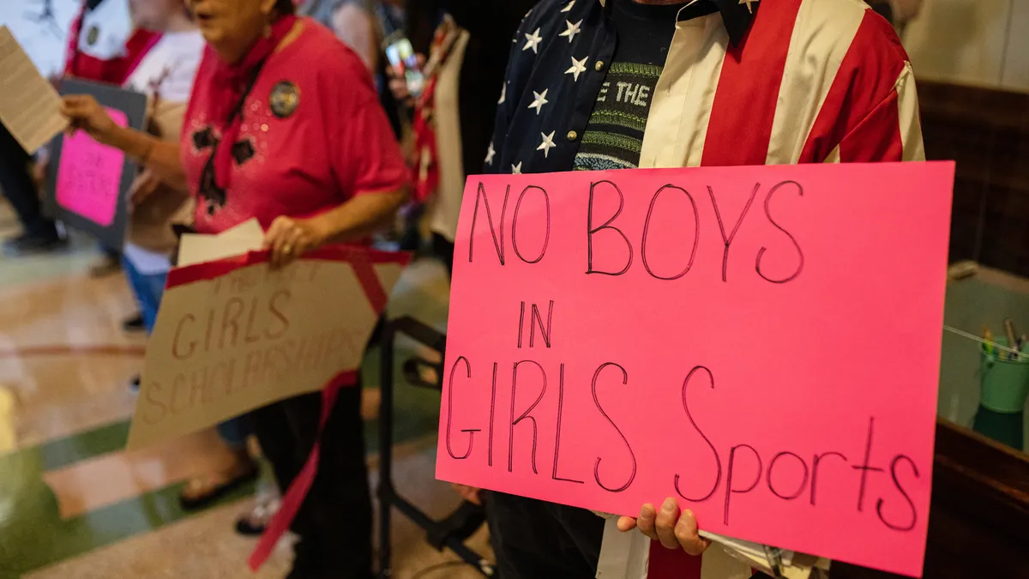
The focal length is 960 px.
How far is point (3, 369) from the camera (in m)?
3.134
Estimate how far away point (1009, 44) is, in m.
1.957
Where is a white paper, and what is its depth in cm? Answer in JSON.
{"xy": [220, 244], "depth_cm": 166.9}
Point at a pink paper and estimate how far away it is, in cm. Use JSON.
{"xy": [708, 348], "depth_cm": 108.4}
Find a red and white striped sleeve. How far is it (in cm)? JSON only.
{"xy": [869, 103], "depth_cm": 110.4}
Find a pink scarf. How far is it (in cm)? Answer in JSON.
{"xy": [237, 92], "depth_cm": 176.2}
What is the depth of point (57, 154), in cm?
224.4
